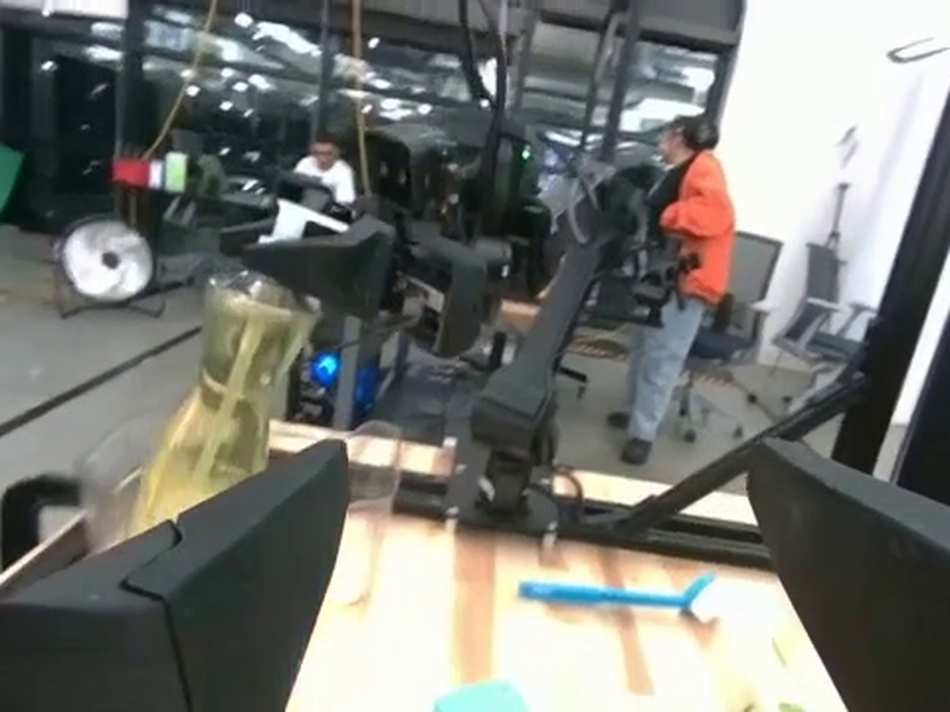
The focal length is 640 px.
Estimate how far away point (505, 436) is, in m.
0.69
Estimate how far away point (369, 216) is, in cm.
38.8
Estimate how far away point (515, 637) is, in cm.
53.7
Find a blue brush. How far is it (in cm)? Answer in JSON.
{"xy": [576, 594], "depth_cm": 59.3}
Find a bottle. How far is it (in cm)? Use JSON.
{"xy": [260, 323], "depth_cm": 36.2}
